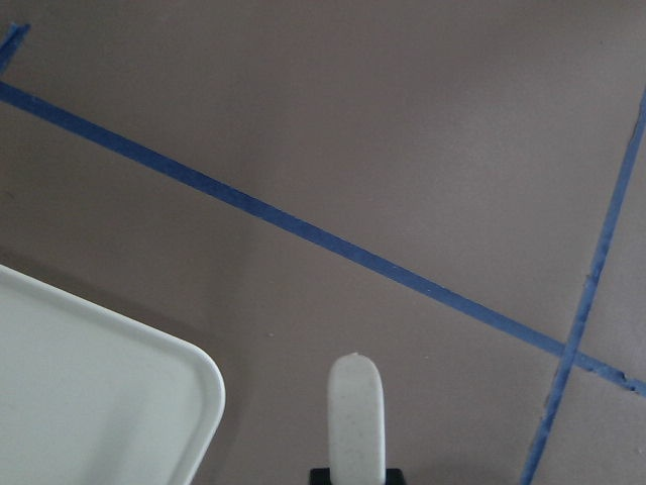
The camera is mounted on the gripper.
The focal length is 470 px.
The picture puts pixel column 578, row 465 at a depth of 321mm.
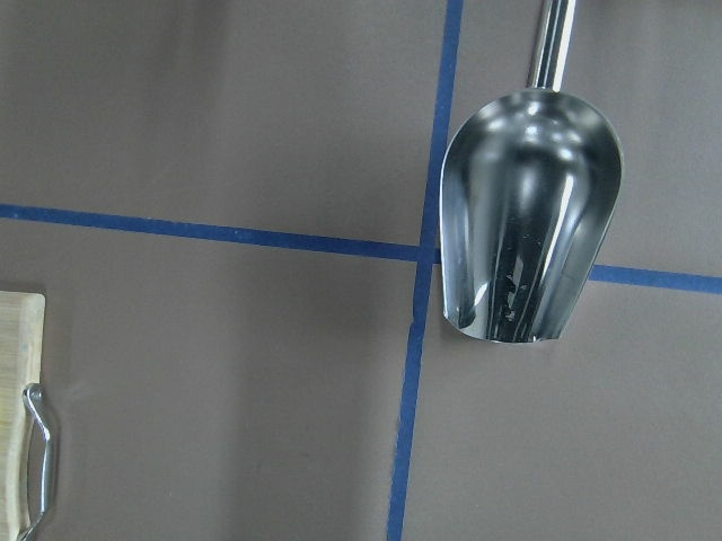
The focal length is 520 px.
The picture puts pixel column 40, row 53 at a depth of 366mm.
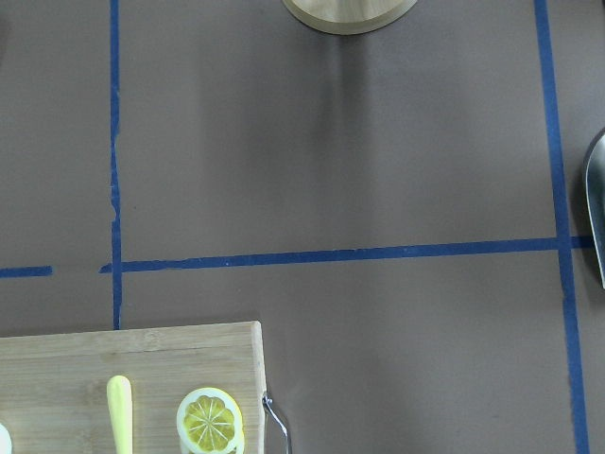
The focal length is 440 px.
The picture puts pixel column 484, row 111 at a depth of 375mm.
